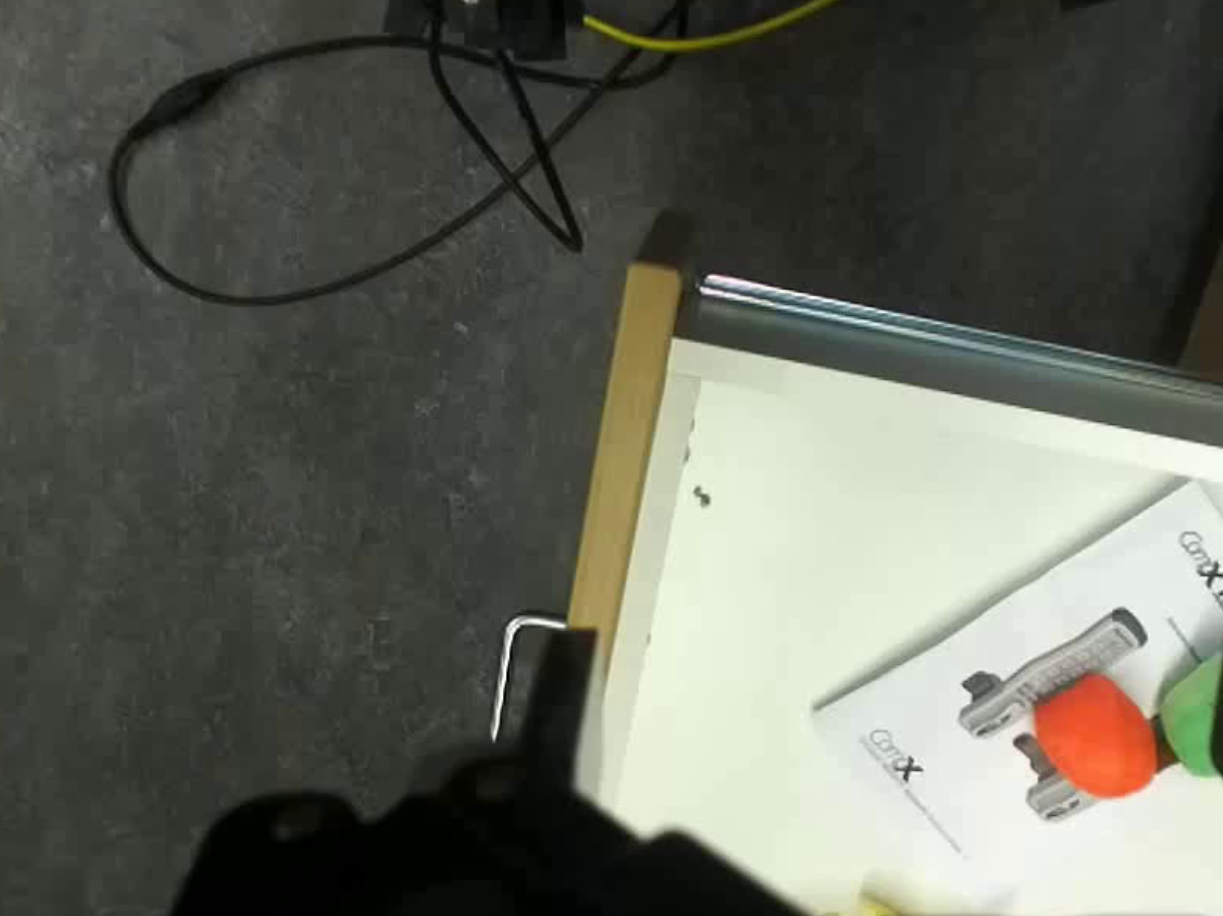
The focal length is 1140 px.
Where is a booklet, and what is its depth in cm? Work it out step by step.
Location: (1094, 637)
Endpoints: (1005, 597), (1130, 804)
Size in the image = sqrt((1130 - 1005)**2 + (804 - 597)**2) = 242 px
Actual size ~ 11.1 cm
Distance from the camera = focal length * actual size / size in the image = 1140 * 11.1 / 242 = 52.3 cm
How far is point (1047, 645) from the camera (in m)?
0.538
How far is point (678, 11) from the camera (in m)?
1.097
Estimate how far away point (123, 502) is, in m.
1.370
